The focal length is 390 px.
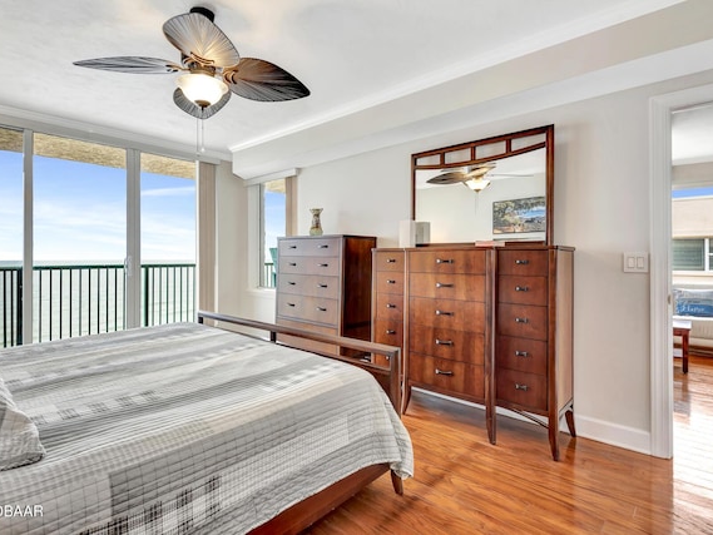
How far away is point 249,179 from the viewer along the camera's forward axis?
514 cm

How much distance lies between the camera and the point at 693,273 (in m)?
5.81

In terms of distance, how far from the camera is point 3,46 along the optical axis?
239 cm

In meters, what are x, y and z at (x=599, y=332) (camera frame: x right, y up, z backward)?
(1.58, -0.42, -2.57)

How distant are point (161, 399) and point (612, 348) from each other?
2.61 m

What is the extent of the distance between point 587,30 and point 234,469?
110 inches

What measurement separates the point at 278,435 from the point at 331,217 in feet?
10.3

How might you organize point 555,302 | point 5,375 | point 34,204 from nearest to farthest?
point 5,375 < point 555,302 < point 34,204

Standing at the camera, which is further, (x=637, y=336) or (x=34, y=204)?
(x=34, y=204)

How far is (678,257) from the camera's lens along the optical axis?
598cm

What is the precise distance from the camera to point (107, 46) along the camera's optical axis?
2430mm

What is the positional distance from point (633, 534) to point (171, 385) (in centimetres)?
204

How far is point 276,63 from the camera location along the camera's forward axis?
8.81ft

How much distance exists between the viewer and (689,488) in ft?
6.64

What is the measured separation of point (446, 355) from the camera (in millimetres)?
2717

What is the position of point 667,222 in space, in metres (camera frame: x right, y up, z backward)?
(1.83, 0.27, -2.35)

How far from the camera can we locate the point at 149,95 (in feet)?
10.4

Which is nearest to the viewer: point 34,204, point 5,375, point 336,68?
point 5,375

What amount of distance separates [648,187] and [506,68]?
3.74 feet

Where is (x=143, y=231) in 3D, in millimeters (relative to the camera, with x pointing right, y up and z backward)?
(-2459, 419, -4356)

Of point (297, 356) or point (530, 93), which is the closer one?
point (297, 356)

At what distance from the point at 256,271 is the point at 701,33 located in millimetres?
4635

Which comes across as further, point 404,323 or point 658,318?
point 404,323
